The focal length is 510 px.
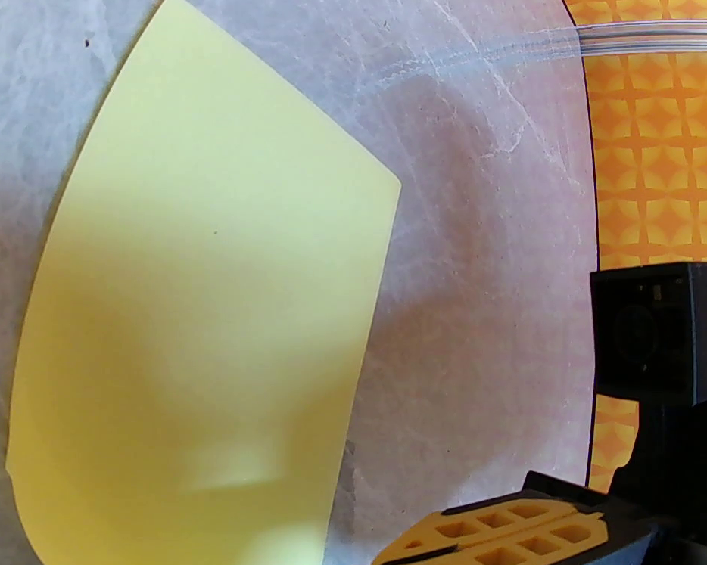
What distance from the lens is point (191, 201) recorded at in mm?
105

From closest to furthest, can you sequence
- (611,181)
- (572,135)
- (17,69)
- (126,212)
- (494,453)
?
1. (17,69)
2. (126,212)
3. (494,453)
4. (572,135)
5. (611,181)

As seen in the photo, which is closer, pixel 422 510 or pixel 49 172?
pixel 49 172

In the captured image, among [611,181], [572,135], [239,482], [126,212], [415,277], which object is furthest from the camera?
[611,181]

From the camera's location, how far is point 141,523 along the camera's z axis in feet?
0.295

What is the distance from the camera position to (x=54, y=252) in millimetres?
79

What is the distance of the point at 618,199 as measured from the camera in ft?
1.996

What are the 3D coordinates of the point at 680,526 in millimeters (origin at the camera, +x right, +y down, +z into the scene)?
(99, 72, 116)

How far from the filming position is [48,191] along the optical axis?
0.078 metres

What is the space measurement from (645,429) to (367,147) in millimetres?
133

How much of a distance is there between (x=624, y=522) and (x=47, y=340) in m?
0.140

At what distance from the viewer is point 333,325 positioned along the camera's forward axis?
146 mm

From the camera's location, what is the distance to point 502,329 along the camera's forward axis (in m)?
0.265

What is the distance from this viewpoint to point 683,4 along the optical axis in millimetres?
475

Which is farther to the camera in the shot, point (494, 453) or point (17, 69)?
point (494, 453)

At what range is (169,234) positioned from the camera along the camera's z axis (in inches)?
3.97

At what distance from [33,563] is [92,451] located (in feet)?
0.088

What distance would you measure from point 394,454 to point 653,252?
0.565 metres

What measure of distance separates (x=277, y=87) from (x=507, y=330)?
194 millimetres

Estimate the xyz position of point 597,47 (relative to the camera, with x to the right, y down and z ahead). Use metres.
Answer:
(0.341, -0.348, 0.605)

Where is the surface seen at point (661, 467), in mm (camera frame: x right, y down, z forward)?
(102, 60, 137)

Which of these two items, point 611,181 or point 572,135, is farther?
point 611,181

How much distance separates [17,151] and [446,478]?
0.659 feet
